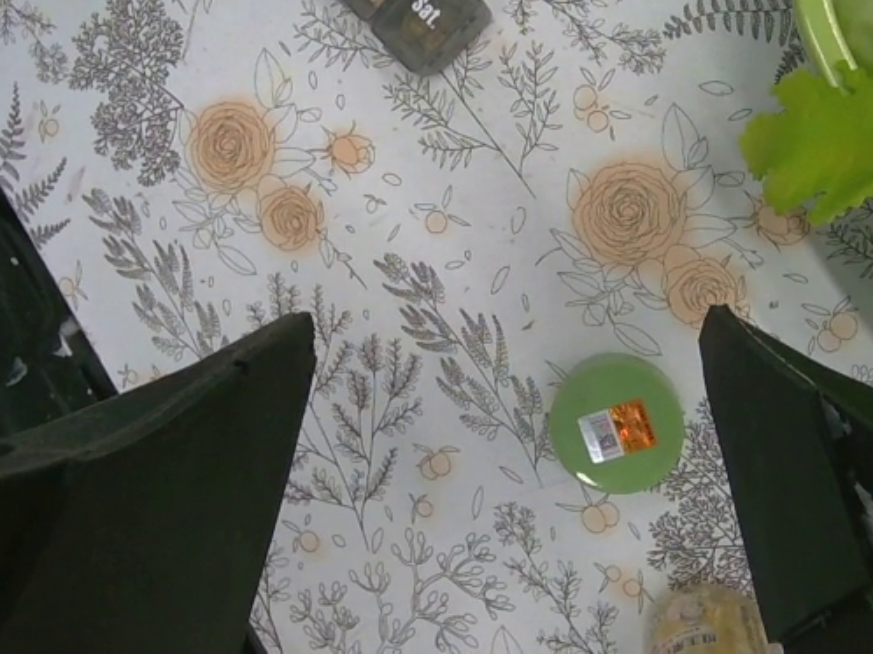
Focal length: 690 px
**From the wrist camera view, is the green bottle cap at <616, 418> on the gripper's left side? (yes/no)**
No

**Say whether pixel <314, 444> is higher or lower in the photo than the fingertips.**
Lower

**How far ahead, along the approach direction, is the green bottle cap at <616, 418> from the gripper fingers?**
~0.031 metres

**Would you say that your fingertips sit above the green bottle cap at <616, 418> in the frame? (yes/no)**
Yes

